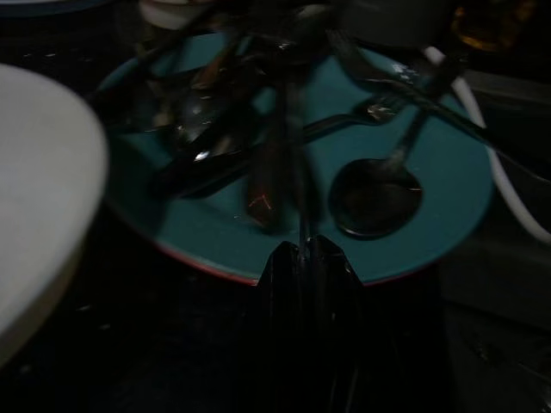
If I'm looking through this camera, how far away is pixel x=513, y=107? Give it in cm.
It's roughly 34.3 centimetres from the lens.

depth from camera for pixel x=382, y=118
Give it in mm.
216 millimetres, roughly.

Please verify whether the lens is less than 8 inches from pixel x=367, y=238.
yes

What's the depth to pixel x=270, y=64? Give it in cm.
Pixel x=270, y=64 sits about 22.1 centimetres away.

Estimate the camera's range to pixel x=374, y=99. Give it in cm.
Its depth is about 22.6 centimetres.

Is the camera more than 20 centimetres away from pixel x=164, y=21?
yes

